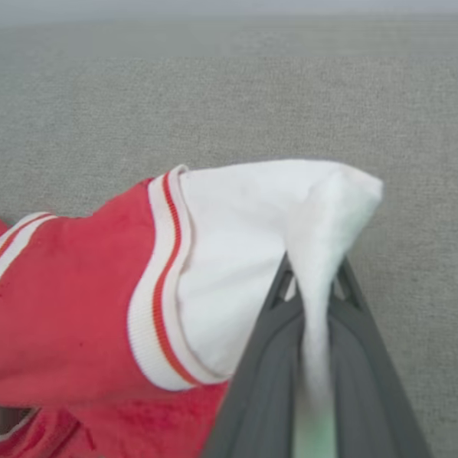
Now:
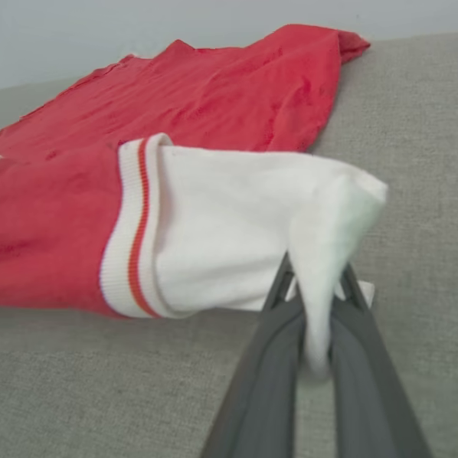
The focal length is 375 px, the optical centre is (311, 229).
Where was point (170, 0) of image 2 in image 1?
out of view
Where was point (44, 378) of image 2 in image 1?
out of view
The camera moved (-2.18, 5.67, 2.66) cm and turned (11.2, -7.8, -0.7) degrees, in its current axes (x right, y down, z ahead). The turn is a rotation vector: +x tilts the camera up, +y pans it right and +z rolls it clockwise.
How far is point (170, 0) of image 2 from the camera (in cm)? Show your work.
Same point in image 1: out of view, so can't triangulate
Depth by eye ≈ 53.0 cm
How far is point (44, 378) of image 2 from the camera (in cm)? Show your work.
Same point in image 1: out of view, so can't triangulate
Depth by eye ≈ 17.8 cm
